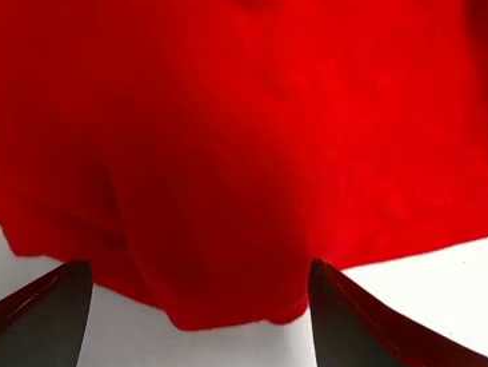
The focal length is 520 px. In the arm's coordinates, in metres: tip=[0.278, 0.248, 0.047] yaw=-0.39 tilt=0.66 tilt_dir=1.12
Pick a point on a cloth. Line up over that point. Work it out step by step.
Cloth: at (203, 91)
Spot straight below the gripper: (198, 258)
Gap right in the picture: about 0.001 m
Gap up in the picture: about 0.050 m
Picture right, in the arm's axes = (cos(yaw), sin(yaw)) = (cos(-0.39), sin(-0.39)) = (0.925, -0.380)
Picture up, in the arm's axes = (-sin(yaw), cos(yaw)) = (0.380, 0.925)
Move = gap right * picture right + gap up * picture up = 0.001 * (0.925, -0.380) + 0.050 * (0.380, 0.925) = (0.020, 0.046) m
Target = tip + move = (0.278, 0.248) + (0.020, 0.046) = (0.298, 0.294) m
Length of the move = sqrt(0.020^2 + 0.046^2) = 0.050 m
Lined up before the move (within 0.02 m)? 0.050 >= 0.02, so no
